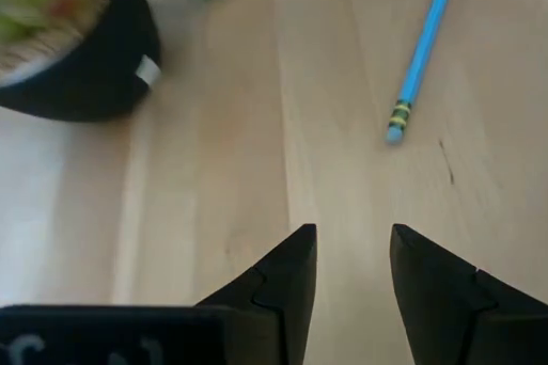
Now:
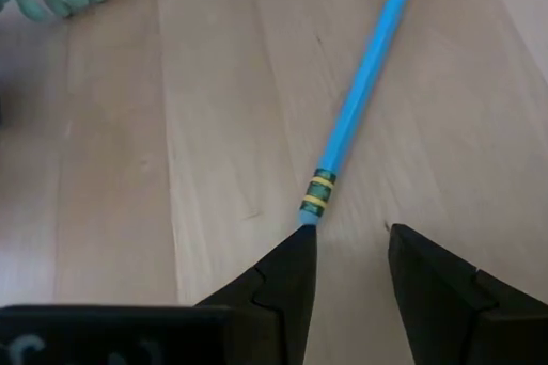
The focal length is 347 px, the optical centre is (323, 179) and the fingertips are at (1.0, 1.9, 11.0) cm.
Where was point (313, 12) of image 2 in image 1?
[388, 0]
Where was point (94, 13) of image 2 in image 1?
out of view
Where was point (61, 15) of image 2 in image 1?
out of view
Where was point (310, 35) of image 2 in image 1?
[385, 16]
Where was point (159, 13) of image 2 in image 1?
out of view
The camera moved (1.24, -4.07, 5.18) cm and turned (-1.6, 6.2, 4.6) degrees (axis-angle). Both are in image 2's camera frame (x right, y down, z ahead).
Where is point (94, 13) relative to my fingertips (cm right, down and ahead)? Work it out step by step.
Match in image 1: out of view, so can't triangulate
Depth ≈ 16.6 cm
Right of the camera ≈ -11.1 cm
Down from the camera ≈ -8.1 cm
Offset = (right, down, depth) - fingertips = (-11.1, -8.1, 16.6) - (1.0, 1.9, 11.0) = (-12.1, -10.0, 5.6) cm
If I closed now, would that point be between the fingertips? no
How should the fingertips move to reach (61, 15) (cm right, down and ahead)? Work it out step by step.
Match in image 1: out of view, so can't triangulate
Depth ≈ 16.5 cm
Right of the camera ≈ -12.7 cm
Down from the camera ≈ -7.9 cm
Offset = (right, down, depth) - fingertips = (-12.7, -7.9, 16.5) - (1.0, 1.9, 11.0) = (-13.7, -9.8, 5.5) cm
If I closed now, would that point be between the fingertips? no
